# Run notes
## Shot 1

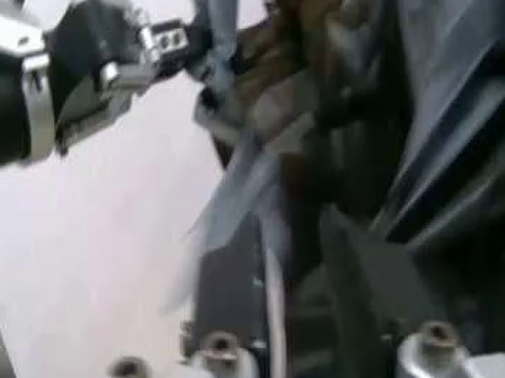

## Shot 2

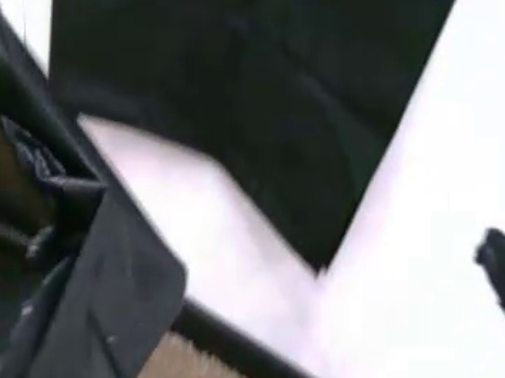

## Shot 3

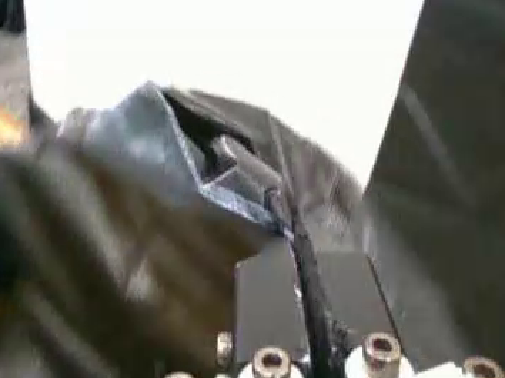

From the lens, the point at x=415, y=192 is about 37 cm away.
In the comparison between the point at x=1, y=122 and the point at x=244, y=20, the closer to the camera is the point at x=244, y=20.
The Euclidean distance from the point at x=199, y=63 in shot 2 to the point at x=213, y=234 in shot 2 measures 15 cm.
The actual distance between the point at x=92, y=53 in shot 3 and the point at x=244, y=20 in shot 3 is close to 28 cm.
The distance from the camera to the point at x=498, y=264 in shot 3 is 35 cm.
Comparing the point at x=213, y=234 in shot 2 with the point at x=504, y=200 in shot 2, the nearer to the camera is the point at x=504, y=200 in shot 2.
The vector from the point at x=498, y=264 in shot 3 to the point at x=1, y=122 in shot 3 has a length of 73 cm.
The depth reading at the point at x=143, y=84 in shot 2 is 42 cm.
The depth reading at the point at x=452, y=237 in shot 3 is 36 cm.
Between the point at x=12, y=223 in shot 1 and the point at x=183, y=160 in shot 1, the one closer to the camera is the point at x=183, y=160 in shot 1.
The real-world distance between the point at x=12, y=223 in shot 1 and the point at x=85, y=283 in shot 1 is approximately 14 cm.
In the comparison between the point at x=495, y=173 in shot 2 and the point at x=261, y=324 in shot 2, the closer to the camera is the point at x=495, y=173 in shot 2.
